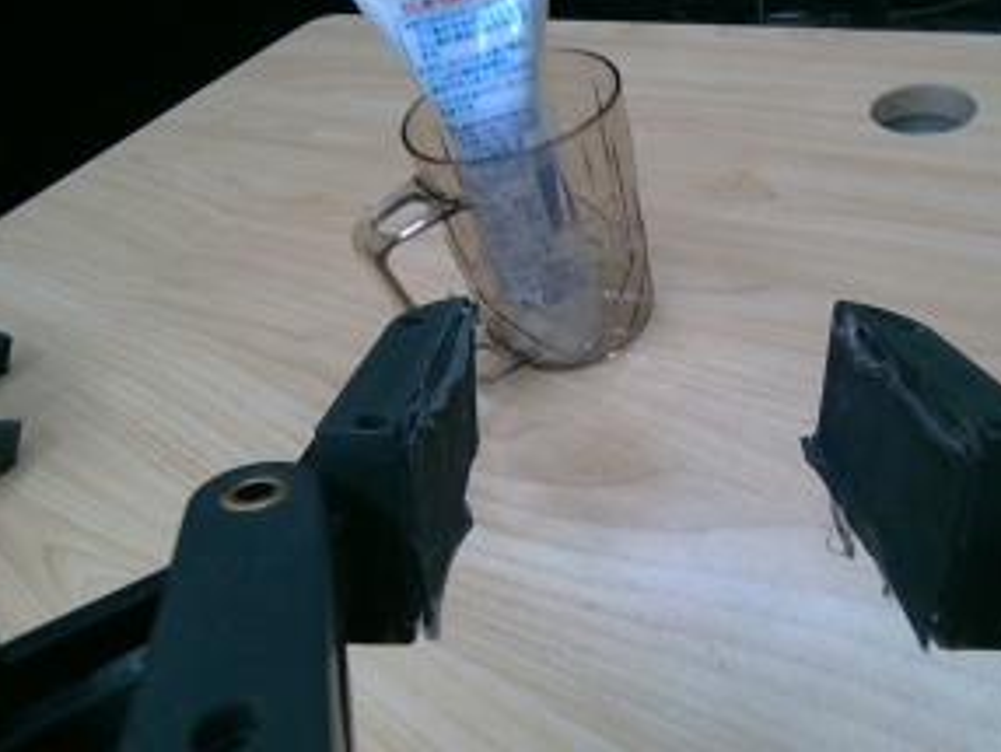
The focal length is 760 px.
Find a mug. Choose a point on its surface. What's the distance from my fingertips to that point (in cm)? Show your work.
Where the fingertips would meet: pixel (646, 376), depth: about 11.2 cm
Mug: pixel (533, 208), depth: about 24.7 cm
Ahead = object depth - fingertip depth = 24.7 - 11.2 = 13.5 cm
Right of the fingertips: about -2.6 cm
Down from the fingertips: about -4.7 cm
Total distance = sqrt(ahead^2 + right^2 + down^2) = sqrt(13.5^2 + (-2.6)^2 + (-4.7)^2) = 14.5 cm
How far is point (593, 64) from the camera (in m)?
0.274
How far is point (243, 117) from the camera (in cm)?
56.2
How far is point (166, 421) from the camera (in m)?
0.333
